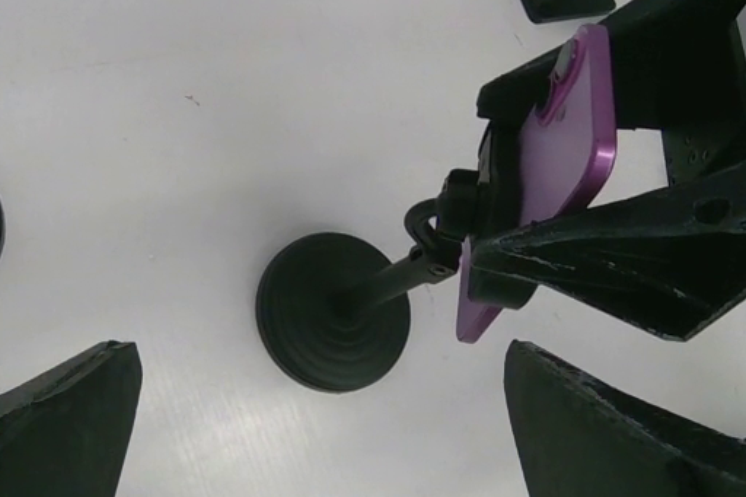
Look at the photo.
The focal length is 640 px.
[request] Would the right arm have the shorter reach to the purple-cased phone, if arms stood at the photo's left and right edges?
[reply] yes
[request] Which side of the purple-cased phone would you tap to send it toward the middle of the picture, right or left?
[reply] right
